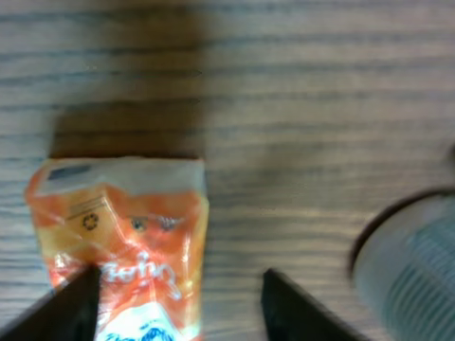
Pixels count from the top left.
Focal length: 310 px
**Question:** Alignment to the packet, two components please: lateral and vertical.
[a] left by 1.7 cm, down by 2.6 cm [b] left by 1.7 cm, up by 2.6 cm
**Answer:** b

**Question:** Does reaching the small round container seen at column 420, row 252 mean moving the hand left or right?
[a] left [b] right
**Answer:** b

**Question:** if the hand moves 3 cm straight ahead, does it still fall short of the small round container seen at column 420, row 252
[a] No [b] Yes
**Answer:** a

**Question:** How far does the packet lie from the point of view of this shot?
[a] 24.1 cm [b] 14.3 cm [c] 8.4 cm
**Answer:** c

